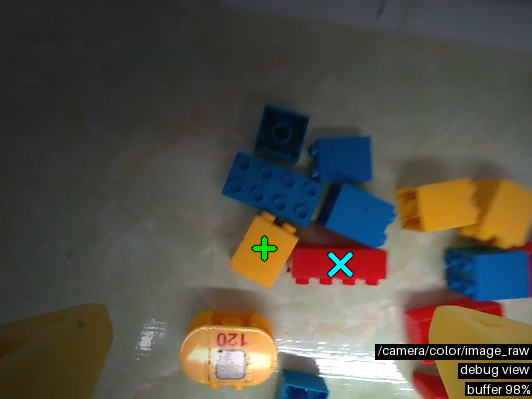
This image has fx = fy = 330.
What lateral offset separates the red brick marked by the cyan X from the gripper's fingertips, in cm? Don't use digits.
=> Right: five centimetres
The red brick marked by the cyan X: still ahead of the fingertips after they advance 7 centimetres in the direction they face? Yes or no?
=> Yes
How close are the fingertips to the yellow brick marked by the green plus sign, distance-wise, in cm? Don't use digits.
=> Twelve centimetres
